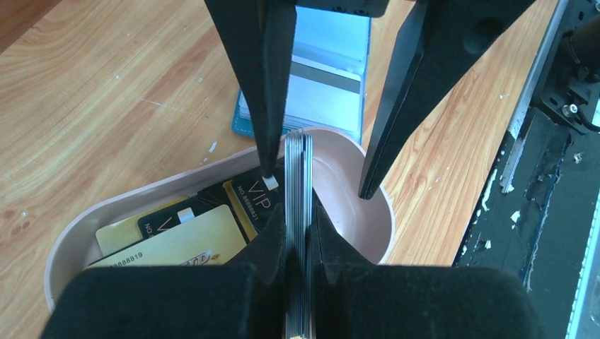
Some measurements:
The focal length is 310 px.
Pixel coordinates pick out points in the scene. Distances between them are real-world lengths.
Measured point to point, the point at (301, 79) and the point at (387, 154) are 15 cm apart.
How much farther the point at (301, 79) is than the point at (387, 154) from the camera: 13 cm.
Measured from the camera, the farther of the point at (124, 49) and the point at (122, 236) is the point at (124, 49).
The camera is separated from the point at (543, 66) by 34 cm.
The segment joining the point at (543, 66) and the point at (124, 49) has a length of 42 cm.
